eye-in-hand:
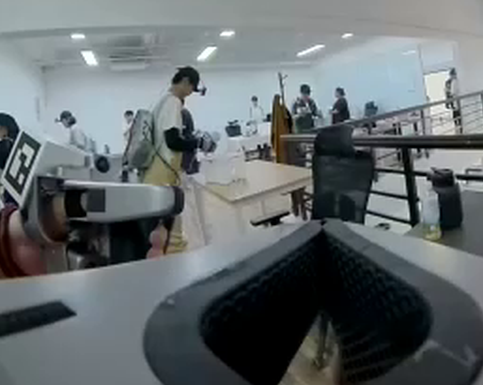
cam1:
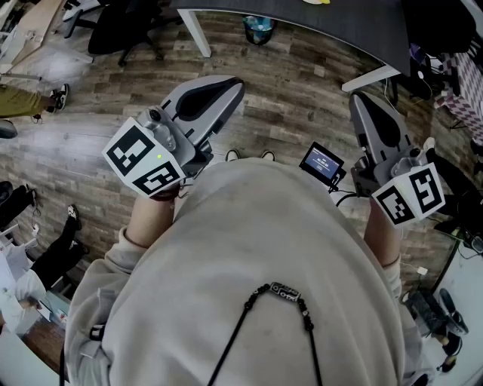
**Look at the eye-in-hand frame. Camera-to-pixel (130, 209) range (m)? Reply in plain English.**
The camera sees pixel (130, 209) at a depth of 0.273 metres.

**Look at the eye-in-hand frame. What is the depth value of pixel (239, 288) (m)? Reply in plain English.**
Along the camera's viewing axis, pixel (239, 288) is 0.089 metres out.

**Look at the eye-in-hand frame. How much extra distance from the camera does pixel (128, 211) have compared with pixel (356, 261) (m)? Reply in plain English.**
The offset in depth of pixel (128, 211) relative to pixel (356, 261) is 0.174 metres.

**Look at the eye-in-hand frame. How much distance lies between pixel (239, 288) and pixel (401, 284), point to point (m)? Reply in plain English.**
The vector from pixel (239, 288) to pixel (401, 284) has a length of 0.046 metres.

